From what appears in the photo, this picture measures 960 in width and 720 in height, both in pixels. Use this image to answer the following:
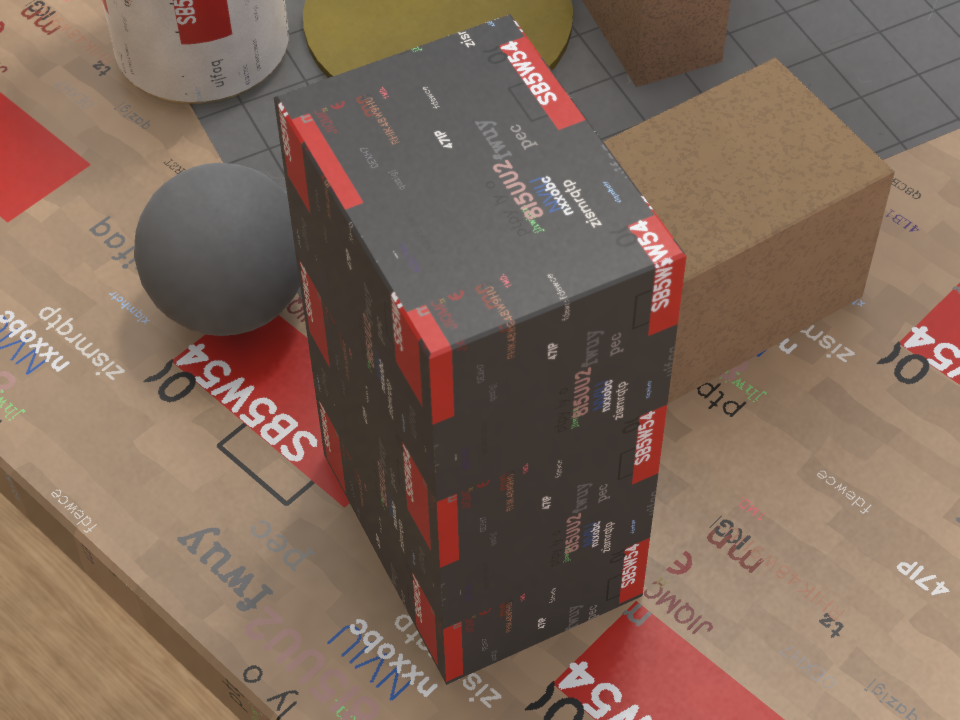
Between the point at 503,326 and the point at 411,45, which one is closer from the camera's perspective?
the point at 503,326

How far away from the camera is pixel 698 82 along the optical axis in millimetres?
684

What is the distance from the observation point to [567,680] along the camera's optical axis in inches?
21.25

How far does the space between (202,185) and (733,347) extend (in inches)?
7.04

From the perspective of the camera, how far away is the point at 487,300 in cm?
41.6

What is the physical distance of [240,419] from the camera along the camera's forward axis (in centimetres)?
59.6

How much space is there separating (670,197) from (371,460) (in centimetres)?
12.9

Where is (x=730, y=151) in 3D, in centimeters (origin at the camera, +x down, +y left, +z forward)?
(-6.6, -7.9, 57.6)

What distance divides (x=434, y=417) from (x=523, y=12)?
0.31m

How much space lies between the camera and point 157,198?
586 mm

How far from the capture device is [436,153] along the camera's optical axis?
0.44 m

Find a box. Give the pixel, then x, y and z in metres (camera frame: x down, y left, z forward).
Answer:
(482, 336), at (-0.005, -0.001, 0.411)

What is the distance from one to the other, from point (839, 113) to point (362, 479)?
249mm

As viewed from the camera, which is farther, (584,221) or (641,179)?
(641,179)

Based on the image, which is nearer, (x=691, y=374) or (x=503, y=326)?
(x=503, y=326)

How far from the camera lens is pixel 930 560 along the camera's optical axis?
0.56m

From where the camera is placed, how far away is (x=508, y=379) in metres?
0.43

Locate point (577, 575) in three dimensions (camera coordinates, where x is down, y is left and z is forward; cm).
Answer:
(6.2, -2.8, 52.4)
